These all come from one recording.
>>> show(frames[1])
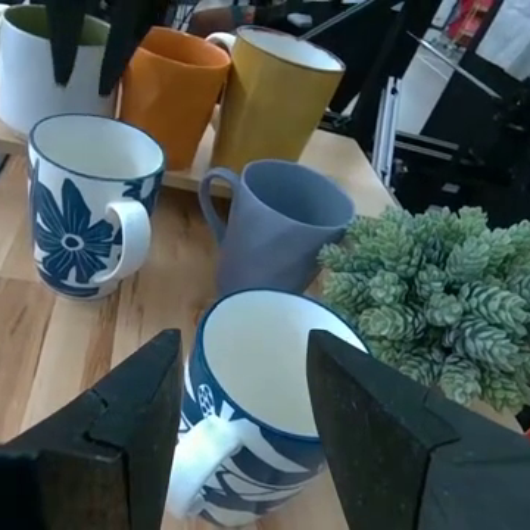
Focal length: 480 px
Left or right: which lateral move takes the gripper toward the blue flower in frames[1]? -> Left
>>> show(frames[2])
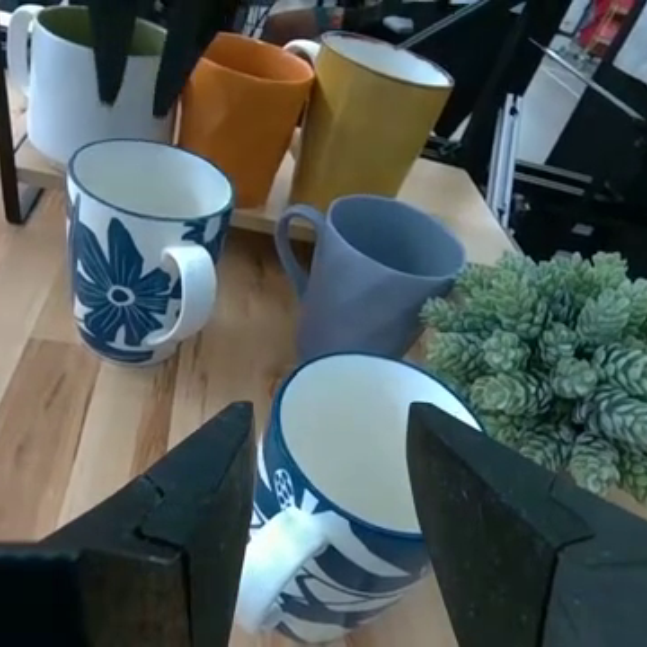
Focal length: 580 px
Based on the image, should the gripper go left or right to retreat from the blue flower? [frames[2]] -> Right
